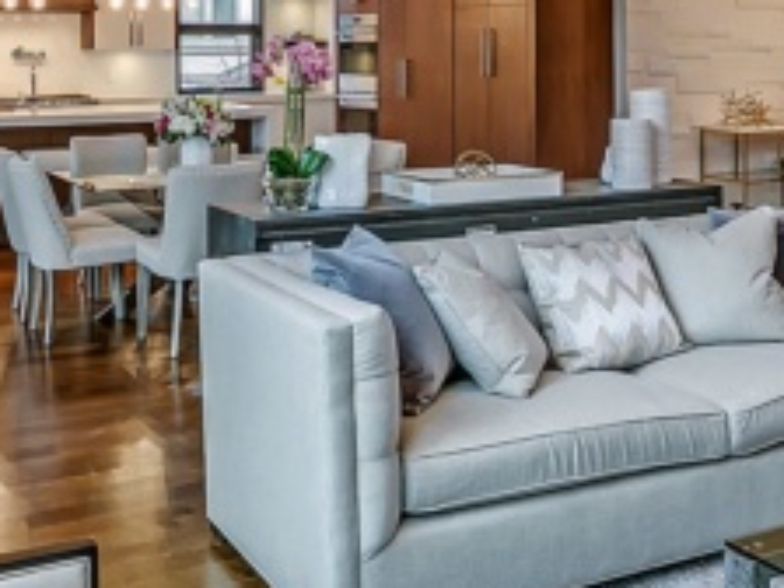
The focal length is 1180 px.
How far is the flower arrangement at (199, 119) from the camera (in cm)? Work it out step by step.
Edges: (155, 123), (233, 127)
Physical size ≈ 40.2 cm
Size in pixels = √((233 − 155)² + (127 − 123)²) = 78 px
Distance = focal length × physical size / size in pixels = 1180 × 40.2 / 78 = 608.2 cm
